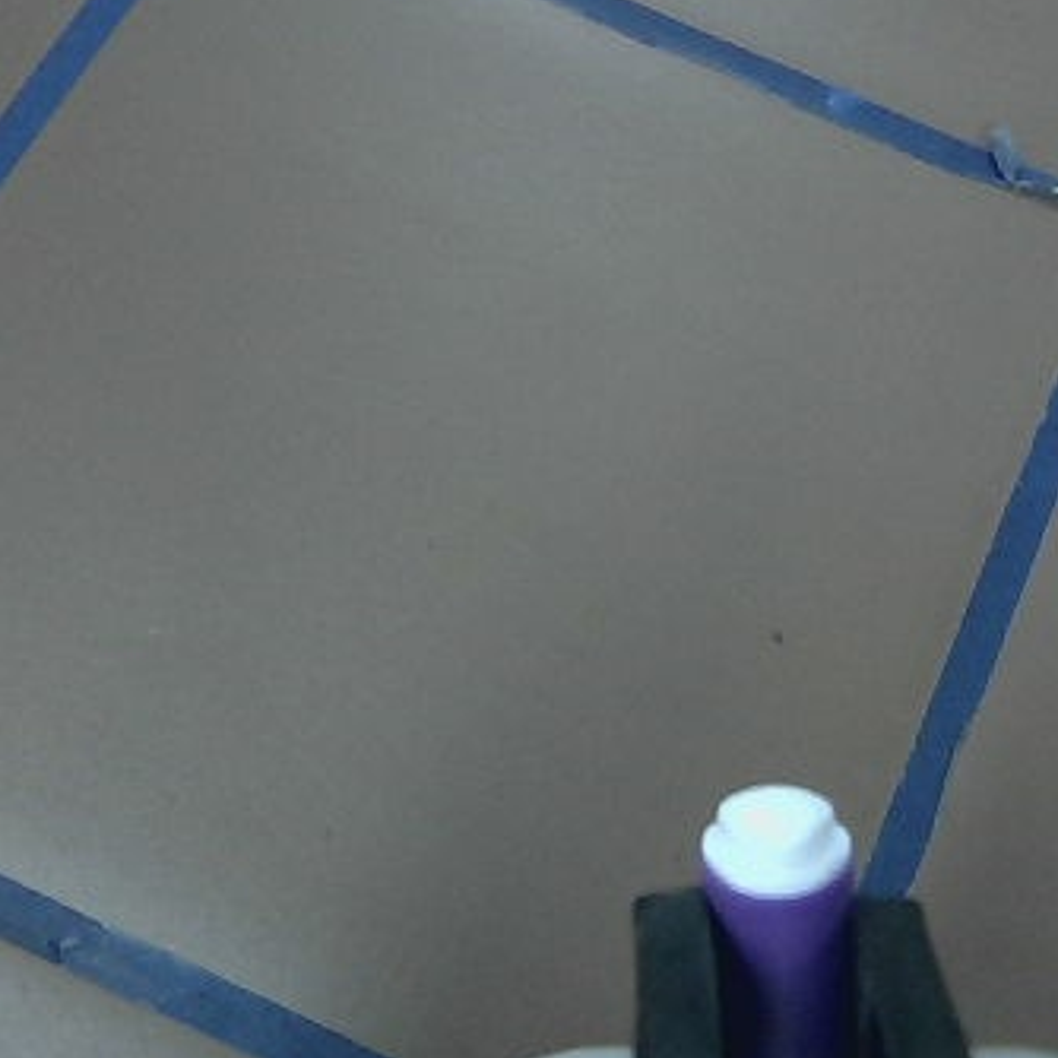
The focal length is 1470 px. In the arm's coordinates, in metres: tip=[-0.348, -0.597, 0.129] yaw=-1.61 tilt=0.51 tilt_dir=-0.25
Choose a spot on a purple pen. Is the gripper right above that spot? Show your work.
Purple pen: at (777, 977)
Where the gripper would land: (661, 1018)
Error right in the picture ≈ -0.005 m (measured in the arm's xy plane; from this camera angle, the point appears right of the landing spot)
Error up in the picture ≈ 0.000 m
Picture right, in the arm's axes = (cos(yaw), sin(yaw)) = (cos(-1.61), sin(-1.61)) = (-0.039, -0.999)
Picture up, in the arm's axes = (-sin(yaw), cos(yaw)) = (0.999, -0.039)
Move = error right × picture right + error up × picture up = -0.005 × (-0.039, -0.999) + 0.000 × (0.999, -0.039) = (0.000, 0.005) m
Goal = tip + move = (-0.348, -0.597) + (0.000, 0.005) = (-0.348, -0.592) m
Distance to move = √(0.000² + 0.005²) = 0.005 m
Lined up (within 0.02 m)? 0.005 < 0.02, so yes
